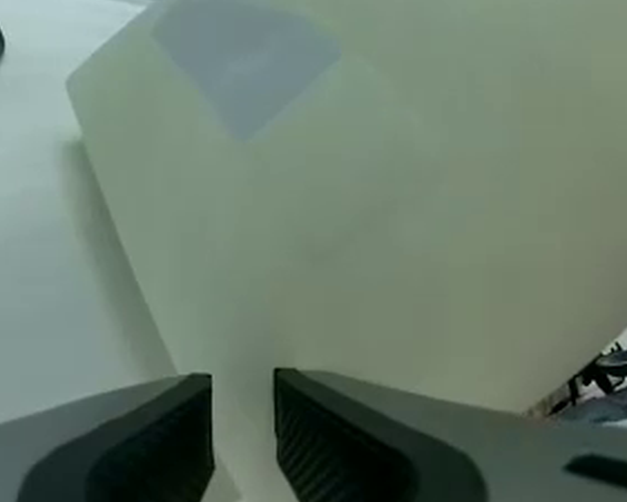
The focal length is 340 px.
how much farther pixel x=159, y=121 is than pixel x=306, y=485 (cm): 3.0
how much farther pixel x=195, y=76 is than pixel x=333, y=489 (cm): 3.7
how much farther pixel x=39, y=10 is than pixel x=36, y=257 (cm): 7.0
